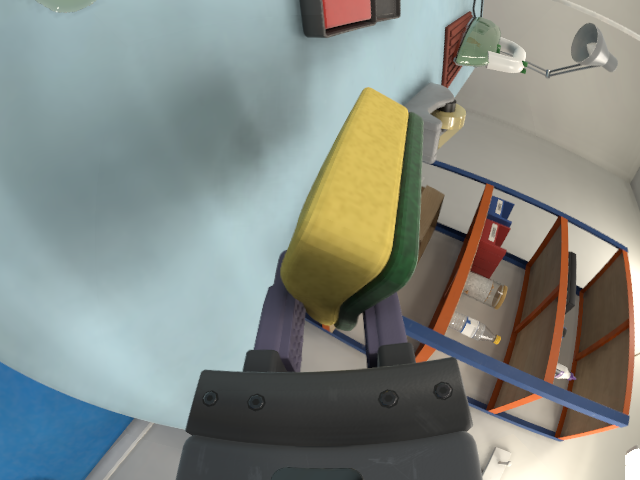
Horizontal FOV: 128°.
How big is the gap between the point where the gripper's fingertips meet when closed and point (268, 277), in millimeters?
101

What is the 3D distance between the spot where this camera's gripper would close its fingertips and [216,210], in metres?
0.068

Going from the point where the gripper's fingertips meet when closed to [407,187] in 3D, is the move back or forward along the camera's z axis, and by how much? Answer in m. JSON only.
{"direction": "back", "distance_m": 0.044}

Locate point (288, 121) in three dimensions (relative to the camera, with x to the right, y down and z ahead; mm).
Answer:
(-19, -73, 166)

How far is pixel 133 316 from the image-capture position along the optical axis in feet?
0.394

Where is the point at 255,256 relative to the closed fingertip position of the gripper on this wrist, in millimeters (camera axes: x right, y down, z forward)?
(-50, 3, 64)

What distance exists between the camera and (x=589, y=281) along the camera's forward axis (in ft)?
4.078

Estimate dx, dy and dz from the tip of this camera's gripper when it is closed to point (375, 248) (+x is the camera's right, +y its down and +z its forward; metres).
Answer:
(0.008, -0.006, -0.061)

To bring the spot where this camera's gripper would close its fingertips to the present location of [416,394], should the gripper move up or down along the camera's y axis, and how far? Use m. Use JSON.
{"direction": "down", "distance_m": 0.027}

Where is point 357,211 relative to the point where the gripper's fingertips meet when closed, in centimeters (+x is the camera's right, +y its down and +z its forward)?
(0.4, -1.6, -5.8)

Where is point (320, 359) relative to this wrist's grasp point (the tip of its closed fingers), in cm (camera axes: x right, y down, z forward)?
(-0.3, 53.1, 108.9)

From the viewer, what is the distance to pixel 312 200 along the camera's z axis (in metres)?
0.071

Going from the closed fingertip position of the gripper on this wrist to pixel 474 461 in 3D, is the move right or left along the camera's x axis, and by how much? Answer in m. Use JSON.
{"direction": "right", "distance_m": 0.026}

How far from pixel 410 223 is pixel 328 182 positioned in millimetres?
26

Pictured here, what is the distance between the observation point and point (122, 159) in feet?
0.297

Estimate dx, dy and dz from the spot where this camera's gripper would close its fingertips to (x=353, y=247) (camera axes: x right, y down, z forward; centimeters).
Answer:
(0.3, -0.7, -6.1)

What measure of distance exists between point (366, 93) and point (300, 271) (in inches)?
3.26

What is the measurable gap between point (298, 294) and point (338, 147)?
0.049 meters

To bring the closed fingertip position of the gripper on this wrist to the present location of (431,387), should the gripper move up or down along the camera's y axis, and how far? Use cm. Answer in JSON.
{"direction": "down", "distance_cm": 2.6}

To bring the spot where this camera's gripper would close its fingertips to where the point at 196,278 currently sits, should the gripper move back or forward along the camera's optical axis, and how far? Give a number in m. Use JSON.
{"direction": "forward", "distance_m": 0.022}
